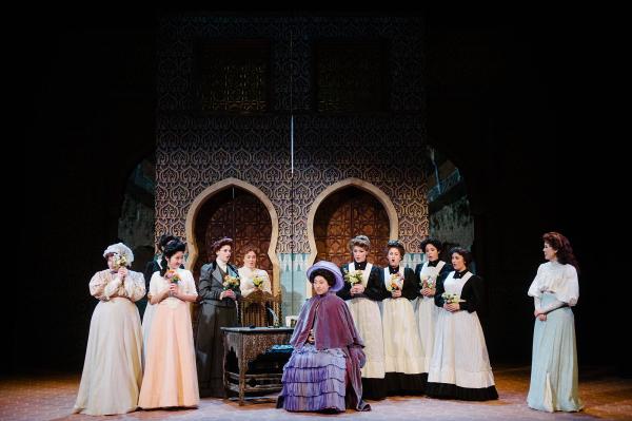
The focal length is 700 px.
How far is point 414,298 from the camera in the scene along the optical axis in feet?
27.1

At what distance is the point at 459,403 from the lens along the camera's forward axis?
727 cm

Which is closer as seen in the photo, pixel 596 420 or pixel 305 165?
pixel 596 420

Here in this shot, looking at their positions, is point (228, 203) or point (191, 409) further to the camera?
point (228, 203)

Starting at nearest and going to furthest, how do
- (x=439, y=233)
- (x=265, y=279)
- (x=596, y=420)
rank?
(x=596, y=420) < (x=265, y=279) < (x=439, y=233)

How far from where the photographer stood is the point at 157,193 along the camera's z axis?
946 cm

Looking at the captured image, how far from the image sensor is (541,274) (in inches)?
283

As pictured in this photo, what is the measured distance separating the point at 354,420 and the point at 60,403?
3231mm

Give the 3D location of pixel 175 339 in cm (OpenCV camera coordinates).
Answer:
(-138, 126, 693)

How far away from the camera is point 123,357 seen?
6.73m

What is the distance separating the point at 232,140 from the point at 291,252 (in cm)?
174

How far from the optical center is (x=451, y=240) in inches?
598

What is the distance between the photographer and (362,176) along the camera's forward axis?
9.73m

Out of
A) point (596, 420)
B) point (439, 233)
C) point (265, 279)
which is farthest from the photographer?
point (439, 233)

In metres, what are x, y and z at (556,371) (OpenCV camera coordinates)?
(2.34, 1.57, 6.85)

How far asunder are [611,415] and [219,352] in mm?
4121

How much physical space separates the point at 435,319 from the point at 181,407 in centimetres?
313

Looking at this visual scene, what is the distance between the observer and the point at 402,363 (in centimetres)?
805

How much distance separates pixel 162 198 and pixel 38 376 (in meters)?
3.12

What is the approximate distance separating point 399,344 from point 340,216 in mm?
2522

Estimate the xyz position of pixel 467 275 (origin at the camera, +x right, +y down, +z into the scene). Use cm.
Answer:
(165, 71, 769)

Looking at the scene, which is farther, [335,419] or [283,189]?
[283,189]

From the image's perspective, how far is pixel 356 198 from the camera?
1008 centimetres
